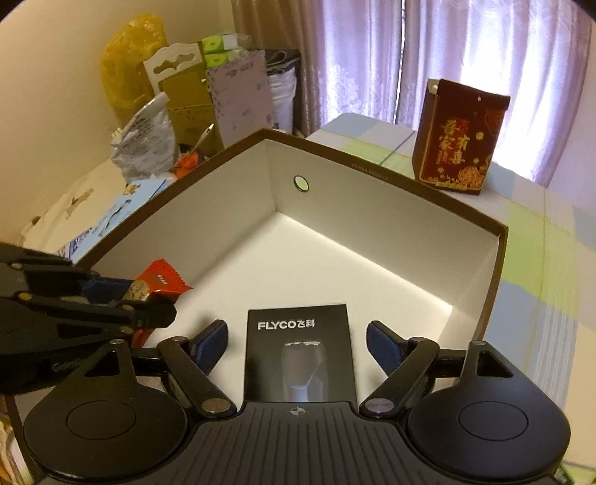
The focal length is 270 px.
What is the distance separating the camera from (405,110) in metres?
1.038

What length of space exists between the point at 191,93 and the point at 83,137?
24.61 inches

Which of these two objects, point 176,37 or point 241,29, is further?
point 241,29

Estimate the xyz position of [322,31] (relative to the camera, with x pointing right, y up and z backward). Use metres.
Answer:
(0.122, 0.964, -0.908)

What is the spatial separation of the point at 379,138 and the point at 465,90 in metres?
0.206

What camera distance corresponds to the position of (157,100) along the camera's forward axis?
0.702m

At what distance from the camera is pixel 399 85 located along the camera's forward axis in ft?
3.180

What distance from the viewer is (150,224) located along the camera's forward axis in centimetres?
20.9

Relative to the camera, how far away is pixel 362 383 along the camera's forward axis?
0.181 m

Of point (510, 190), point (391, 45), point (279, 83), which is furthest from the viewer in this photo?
point (279, 83)

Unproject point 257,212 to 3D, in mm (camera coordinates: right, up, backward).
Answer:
(-39, 45, -294)

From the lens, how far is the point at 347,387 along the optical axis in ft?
0.472

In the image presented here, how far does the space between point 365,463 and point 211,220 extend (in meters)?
0.245

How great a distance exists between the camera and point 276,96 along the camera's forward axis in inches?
42.71

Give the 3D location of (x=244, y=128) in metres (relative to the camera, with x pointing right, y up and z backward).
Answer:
(-0.192, 0.488, -0.978)

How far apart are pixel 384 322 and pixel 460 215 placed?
103mm

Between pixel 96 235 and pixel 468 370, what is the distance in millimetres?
540

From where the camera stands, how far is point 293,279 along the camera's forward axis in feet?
0.811

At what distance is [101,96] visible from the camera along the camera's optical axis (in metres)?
0.881

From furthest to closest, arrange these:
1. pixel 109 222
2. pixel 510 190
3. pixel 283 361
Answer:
pixel 109 222 > pixel 510 190 > pixel 283 361

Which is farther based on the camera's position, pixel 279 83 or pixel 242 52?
pixel 279 83

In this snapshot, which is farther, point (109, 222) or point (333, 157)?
point (109, 222)

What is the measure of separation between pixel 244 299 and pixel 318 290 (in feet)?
0.213
